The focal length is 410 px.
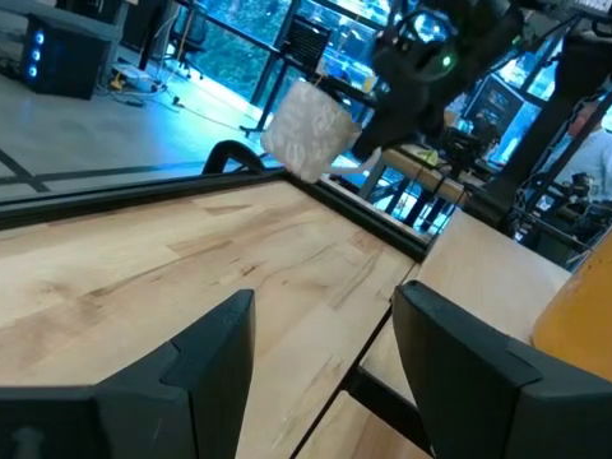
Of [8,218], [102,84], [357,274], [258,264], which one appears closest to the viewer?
[8,218]

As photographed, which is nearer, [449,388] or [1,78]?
[449,388]

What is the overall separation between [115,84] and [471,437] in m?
3.672

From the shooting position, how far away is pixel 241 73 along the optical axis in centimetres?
419.2

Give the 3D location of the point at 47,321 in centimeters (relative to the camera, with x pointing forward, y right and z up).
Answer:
(26.9, -17.5, -6.3)

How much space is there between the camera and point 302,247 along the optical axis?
56.9 centimetres

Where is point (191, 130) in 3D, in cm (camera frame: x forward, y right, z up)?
(335.6, -94.3, 81.3)

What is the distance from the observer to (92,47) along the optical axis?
2646 mm

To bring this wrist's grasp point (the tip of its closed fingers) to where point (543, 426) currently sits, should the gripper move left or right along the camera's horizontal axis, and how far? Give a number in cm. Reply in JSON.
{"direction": "right", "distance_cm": 2.6}

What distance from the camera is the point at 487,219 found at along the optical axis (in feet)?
2.167

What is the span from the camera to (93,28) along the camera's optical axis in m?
2.727

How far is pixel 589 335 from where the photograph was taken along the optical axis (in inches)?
7.70

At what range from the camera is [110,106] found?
2.965 metres

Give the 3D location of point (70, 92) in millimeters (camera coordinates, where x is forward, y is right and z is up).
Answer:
(2692, -1588, 925)

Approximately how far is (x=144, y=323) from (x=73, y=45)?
289.2 cm

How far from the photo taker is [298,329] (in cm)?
39.8

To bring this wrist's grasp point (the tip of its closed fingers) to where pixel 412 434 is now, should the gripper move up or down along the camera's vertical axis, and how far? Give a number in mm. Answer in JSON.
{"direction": "down", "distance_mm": 49}

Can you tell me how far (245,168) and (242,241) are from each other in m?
0.249

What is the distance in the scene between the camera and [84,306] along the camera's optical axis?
0.295 m

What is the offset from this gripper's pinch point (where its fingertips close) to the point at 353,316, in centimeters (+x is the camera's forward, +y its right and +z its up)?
(35.6, 4.8, -7.8)

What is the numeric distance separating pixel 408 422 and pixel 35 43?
10.086 feet

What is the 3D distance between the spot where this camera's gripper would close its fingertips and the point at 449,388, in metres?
0.040

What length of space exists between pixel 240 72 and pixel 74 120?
2.104 m

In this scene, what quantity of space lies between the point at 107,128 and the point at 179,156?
1.569ft

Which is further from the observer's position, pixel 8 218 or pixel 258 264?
pixel 258 264

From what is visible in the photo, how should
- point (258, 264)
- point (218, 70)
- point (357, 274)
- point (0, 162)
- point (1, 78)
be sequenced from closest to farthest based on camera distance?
1. point (258, 264)
2. point (357, 274)
3. point (0, 162)
4. point (1, 78)
5. point (218, 70)

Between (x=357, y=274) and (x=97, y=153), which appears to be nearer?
(x=357, y=274)
